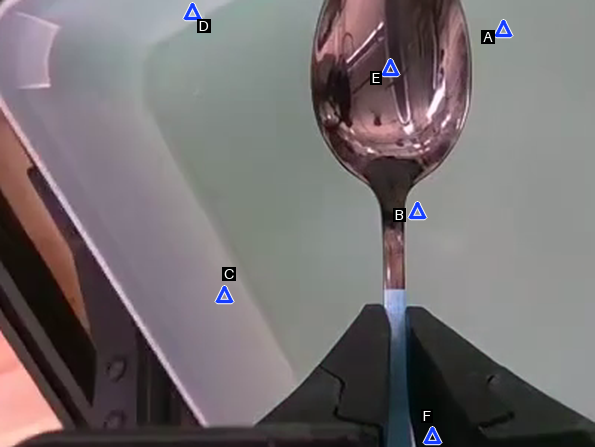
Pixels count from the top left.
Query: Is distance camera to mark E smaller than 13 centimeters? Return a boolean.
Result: True
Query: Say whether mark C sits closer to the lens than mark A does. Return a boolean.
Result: False
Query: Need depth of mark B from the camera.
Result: 19.5 centimeters
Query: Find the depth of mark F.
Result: 7.4 centimeters
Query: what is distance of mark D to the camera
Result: 18.6 centimeters
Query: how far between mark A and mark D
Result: 11.5 centimeters
